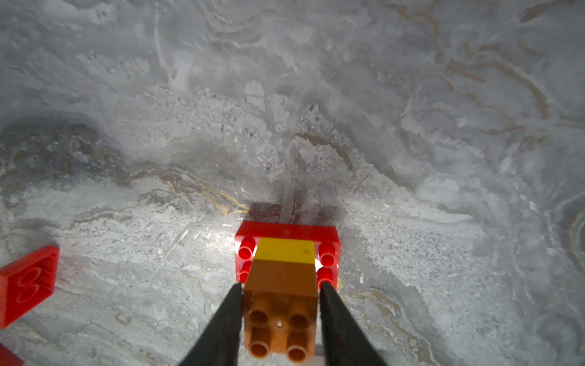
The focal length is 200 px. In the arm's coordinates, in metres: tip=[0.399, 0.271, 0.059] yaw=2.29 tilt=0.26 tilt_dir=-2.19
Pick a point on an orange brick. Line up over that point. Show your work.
Orange brick: pixel (280, 316)
Going straight down, the gripper lands at: (285, 295)
Error right in the picture ≈ -0.002 m
Error up in the picture ≈ 0.001 m
Picture right, in the arm's axes = (cos(yaw), sin(yaw)) = (cos(2.29), sin(2.29)) = (-0.659, 0.752)
Picture up, in the arm's axes = (-sin(yaw), cos(yaw)) = (-0.752, -0.659)
Move = error right * picture right + error up * picture up = -0.002 * (-0.659, 0.752) + 0.001 * (-0.752, -0.659) = (0.001, -0.002) m
New position = tip + move = (0.399, 0.271) + (0.001, -0.002) = (0.400, 0.269) m
Distance to move = sqrt(0.001^2 + (-0.002)^2) = 0.002 m
Lined up before the move (within 0.02 m)? 0.002 < 0.02, so yes
